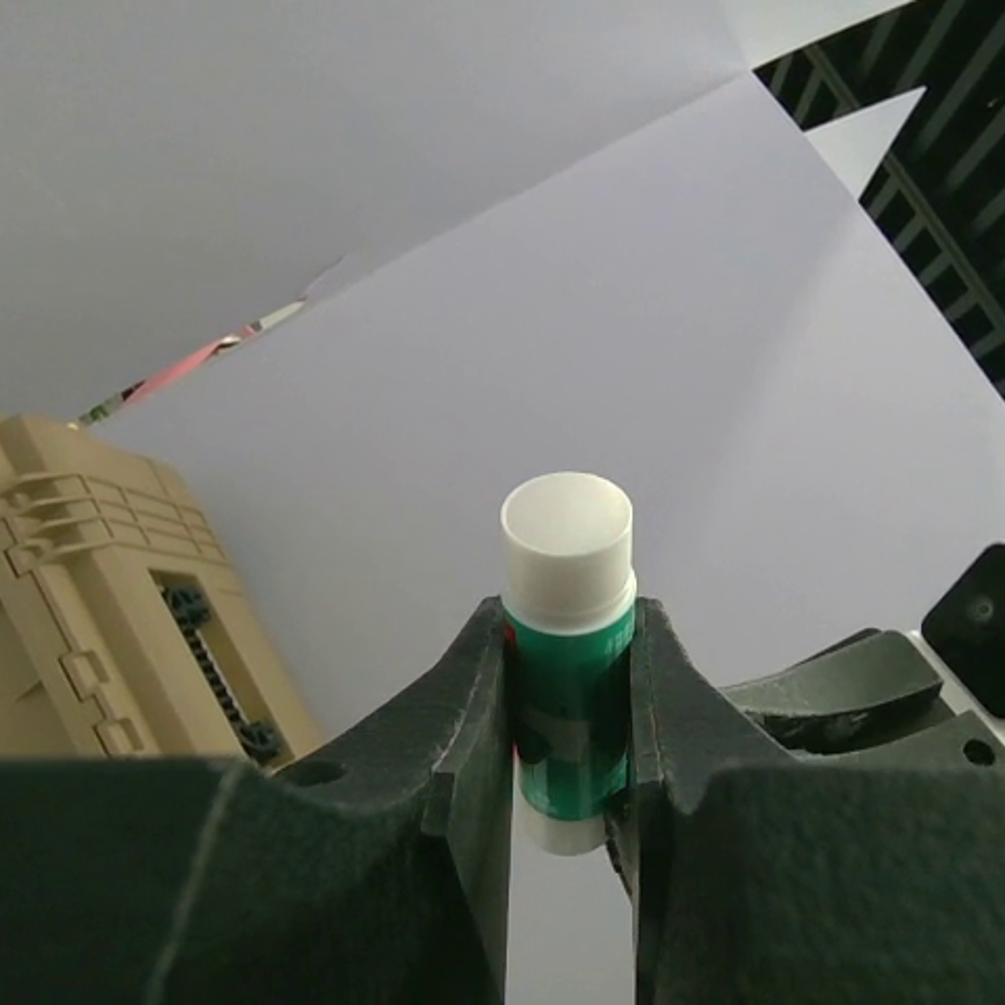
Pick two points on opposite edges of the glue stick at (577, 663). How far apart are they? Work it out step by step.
True size ≈ 1.6 cm
Edges: (509, 665), (626, 662)
Size in pixels = √((626 − 509)² + (665 − 662)²) = 117 px
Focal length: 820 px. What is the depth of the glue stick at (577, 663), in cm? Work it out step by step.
Distance = focal length × true size / size in pixels = 820 × 1.6 / 117 = 11.2 cm
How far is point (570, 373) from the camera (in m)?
0.825
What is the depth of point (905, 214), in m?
2.716
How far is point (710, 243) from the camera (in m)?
0.846
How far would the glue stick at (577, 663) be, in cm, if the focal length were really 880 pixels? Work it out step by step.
Distance = focal length × true size / size in pixels = 880 × 1.6 / 117 = 12.0 cm
